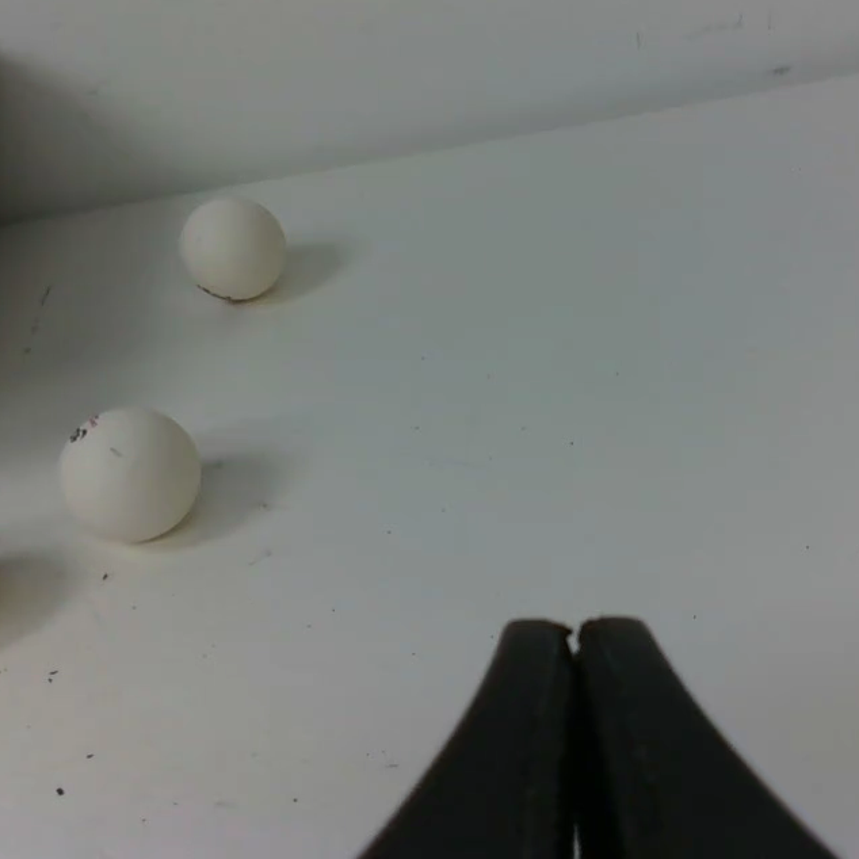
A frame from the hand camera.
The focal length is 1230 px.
Grasp planning: width of the plain off-white ball at <233, 237>? Answer in mm. Digits only.
=> 39
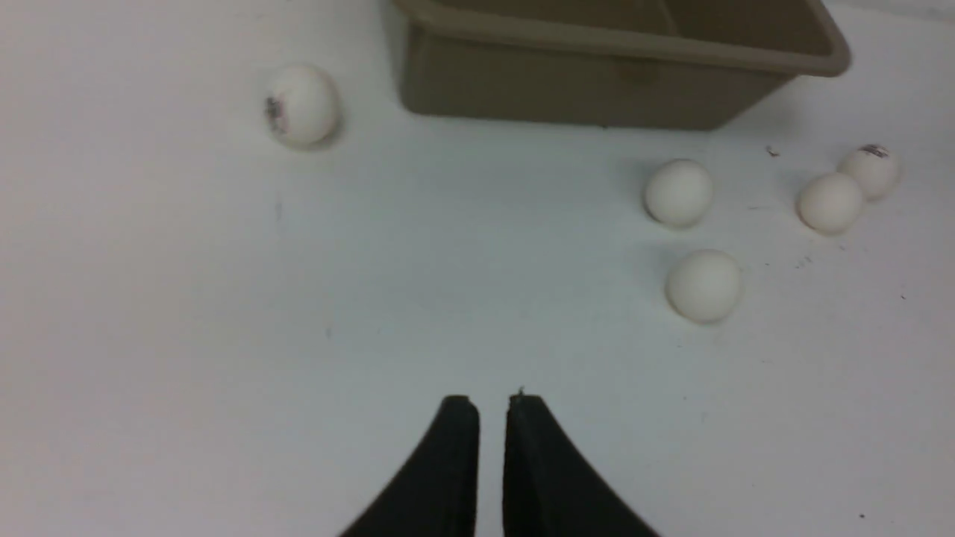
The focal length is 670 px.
Grasp planning: width of the table tennis ball at <303, 112>? Answer in mm. Digits only.
=> 40
